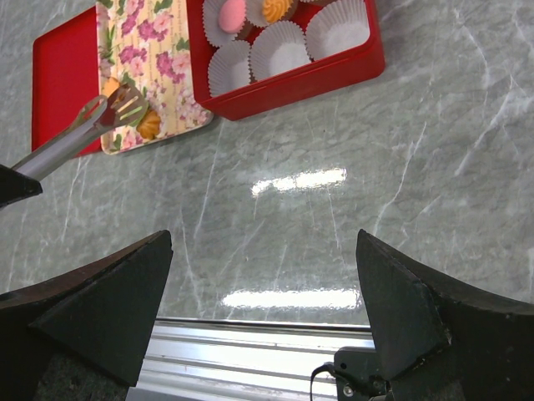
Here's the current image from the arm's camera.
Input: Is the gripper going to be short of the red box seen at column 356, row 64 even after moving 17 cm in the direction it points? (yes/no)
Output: yes
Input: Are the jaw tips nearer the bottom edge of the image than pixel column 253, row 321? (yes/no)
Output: no
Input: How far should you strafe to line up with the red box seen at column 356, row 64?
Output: 8.2 cm to the right
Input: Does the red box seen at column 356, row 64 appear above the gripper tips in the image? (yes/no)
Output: yes
